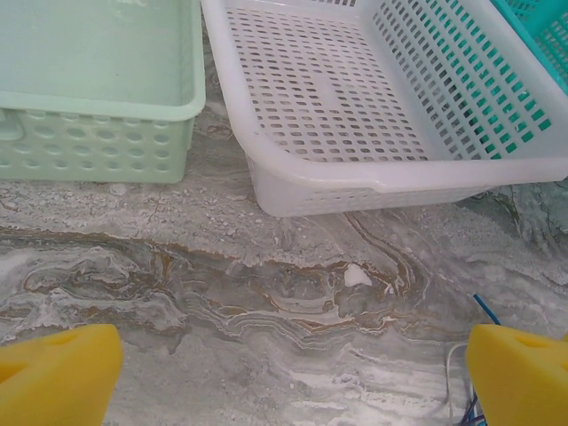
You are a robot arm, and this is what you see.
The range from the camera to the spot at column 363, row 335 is 23.5 cm.
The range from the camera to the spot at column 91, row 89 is 27.0 cm.
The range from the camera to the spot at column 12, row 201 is 21.5 cm.
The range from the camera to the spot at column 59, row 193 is 22.6 cm.
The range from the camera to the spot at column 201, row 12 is 22.3 cm.
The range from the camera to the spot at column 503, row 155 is 29.0 cm.
